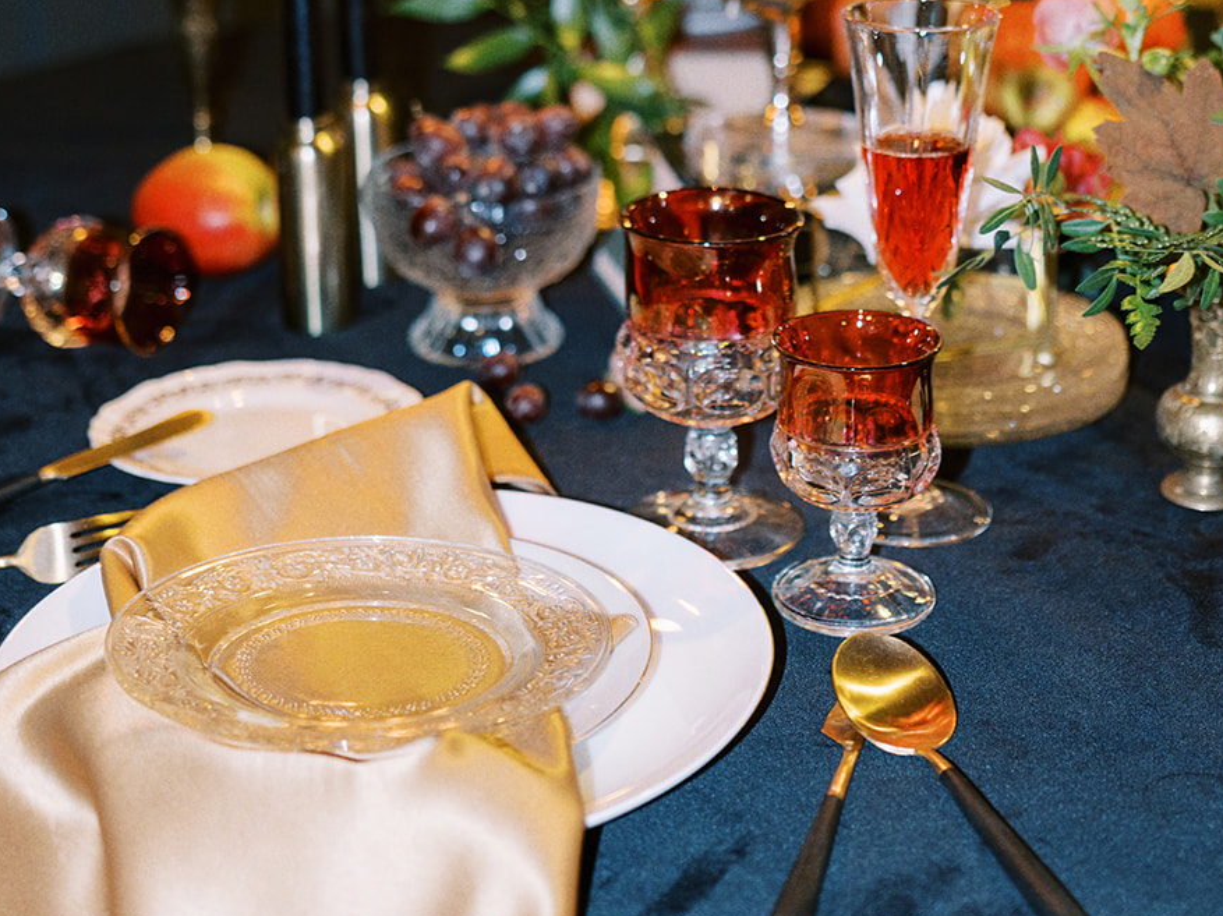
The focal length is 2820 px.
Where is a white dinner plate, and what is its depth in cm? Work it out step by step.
Pixel: (668, 688)
Endpoints: (46, 594), (769, 661)
Apparent size = sqrt((769 - 46)^2 + (661 - 594)^2) = 726 px
True size: about 26.5 cm
Distance from the camera = focal length * true size / apparent size = 2820 * 26.5 / 726 = 102.9 cm
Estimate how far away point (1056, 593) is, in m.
1.10
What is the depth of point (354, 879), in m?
0.90
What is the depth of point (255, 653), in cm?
99.8
